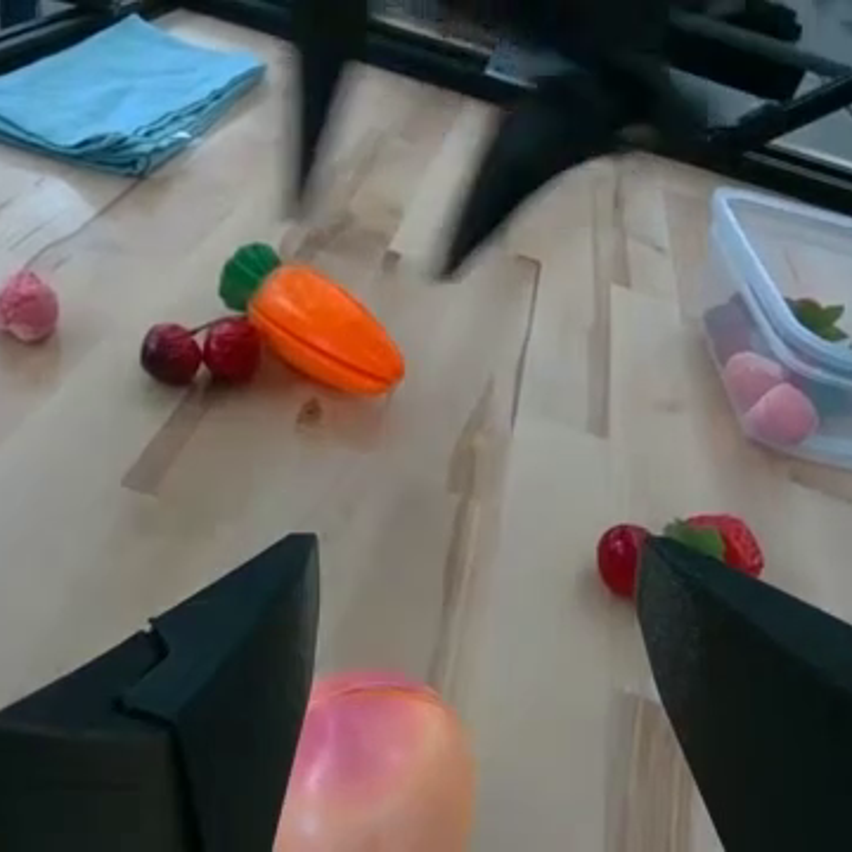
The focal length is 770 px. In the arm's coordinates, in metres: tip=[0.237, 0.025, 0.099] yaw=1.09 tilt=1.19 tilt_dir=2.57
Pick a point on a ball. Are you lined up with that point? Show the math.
Ball: pixel (375, 758)
Spot straight below the gripper: (360, 838)
Offset right in the picture ≈ 0.002 m
Offset up in the picture ≈ 0.017 m
Picture right, in the arm's axes = (cos(yaw), sin(yaw)) = (cos(1.09), sin(1.09)) = (0.462, 0.887)
Picture up, in the arm's axes = (-sin(yaw), cos(yaw)) = (-0.887, 0.462)
Move = offset right × picture right + offset up × picture up = 0.002 × (0.462, 0.887) + 0.017 × (-0.887, 0.462) = (-0.014, 0.010) m
Target = tip + move = (0.237, 0.025) + (-0.014, 0.010) = (0.223, 0.035) m
Distance to move = √((-0.014)² + 0.010²) = 0.017 m
Lined up (within 0.02 m)? 0.017 < 0.02, so yes
